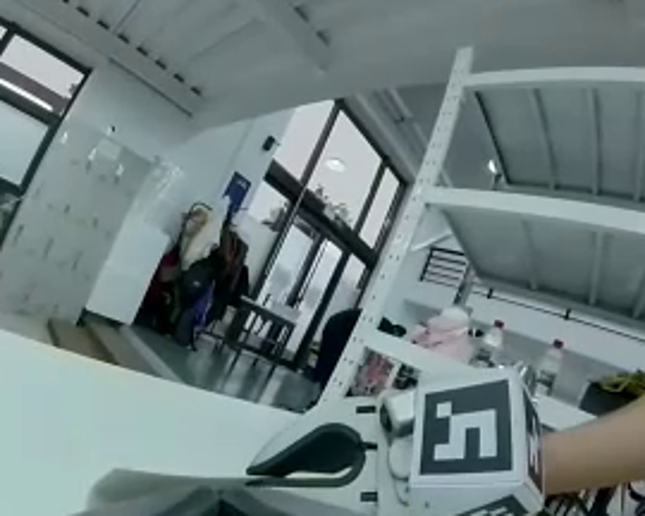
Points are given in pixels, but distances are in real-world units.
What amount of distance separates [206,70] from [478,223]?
10.866ft

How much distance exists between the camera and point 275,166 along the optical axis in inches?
191.94

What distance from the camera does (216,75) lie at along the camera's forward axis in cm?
340.1

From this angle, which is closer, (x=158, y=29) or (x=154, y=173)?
(x=158, y=29)

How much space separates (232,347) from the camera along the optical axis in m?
4.397

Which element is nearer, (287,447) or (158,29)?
(287,447)

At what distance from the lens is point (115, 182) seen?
294.1 cm

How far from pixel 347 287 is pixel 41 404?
17.625 feet

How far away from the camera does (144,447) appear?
0.315 meters

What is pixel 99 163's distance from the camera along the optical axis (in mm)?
2797

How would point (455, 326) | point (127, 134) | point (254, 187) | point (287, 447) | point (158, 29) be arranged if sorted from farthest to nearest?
point (254, 187)
point (127, 134)
point (158, 29)
point (455, 326)
point (287, 447)

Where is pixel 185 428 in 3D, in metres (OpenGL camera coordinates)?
(-0.175, -0.230, -0.422)

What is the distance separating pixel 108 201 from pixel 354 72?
2340 mm

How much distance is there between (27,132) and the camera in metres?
2.808

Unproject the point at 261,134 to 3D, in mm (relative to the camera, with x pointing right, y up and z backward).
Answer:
(-741, 1627, -4649)

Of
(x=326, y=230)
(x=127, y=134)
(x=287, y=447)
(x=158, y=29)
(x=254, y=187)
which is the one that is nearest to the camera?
(x=287, y=447)

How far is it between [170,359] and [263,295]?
2217 mm

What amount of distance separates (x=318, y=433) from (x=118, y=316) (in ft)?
11.412

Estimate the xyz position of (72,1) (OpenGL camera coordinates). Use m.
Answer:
(-2.168, 2.603, -2.585)

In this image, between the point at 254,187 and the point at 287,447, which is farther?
the point at 254,187

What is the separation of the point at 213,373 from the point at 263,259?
2.202m

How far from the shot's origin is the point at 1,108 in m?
2.570

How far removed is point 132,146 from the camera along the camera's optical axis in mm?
3446
